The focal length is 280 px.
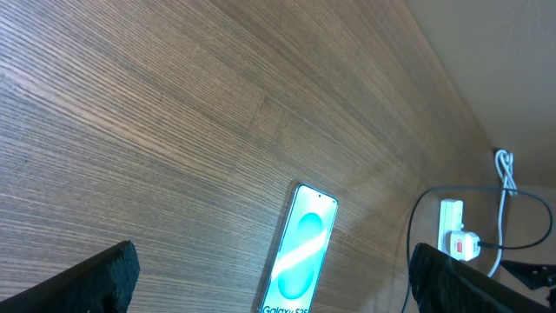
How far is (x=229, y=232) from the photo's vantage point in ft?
0.857

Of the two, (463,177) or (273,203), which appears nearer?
(273,203)

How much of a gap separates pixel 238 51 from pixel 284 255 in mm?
209

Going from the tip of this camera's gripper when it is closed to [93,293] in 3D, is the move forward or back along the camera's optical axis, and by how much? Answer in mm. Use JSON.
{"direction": "back", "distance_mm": 23}

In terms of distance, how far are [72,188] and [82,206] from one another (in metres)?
0.014

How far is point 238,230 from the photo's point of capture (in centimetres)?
26.7

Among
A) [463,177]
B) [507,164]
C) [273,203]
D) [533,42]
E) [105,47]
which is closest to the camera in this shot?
[105,47]

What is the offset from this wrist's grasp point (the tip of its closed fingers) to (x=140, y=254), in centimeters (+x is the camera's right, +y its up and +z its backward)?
(-10.4, -4.0, -11.8)

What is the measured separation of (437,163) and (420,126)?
3.92 inches

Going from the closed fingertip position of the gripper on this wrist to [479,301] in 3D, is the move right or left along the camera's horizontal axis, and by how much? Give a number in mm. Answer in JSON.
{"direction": "right", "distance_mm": 47}

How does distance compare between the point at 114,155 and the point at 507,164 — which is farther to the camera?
the point at 507,164

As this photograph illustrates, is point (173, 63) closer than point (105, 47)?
No

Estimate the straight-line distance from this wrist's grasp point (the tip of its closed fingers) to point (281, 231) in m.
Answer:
0.208

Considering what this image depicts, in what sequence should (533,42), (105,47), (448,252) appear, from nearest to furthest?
(105,47) → (533,42) → (448,252)

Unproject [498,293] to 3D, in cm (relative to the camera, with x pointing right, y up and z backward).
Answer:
(4.9, -3.0, -6.2)

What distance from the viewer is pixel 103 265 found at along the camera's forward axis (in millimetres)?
76

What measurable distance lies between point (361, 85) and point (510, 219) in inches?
32.79

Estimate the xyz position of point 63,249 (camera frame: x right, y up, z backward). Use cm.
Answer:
(-14.2, -6.1, -18.5)

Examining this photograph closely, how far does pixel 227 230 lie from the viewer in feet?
0.852

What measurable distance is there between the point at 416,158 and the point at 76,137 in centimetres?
47.7

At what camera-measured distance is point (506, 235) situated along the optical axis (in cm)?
85.9

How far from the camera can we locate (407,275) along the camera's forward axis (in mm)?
472

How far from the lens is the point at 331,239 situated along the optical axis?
34.9 centimetres

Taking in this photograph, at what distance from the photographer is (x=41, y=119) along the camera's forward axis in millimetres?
176

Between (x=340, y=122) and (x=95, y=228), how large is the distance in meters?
0.279

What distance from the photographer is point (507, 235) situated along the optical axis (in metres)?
0.858

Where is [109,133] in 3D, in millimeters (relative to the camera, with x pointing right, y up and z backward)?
(-121, 17, -200)
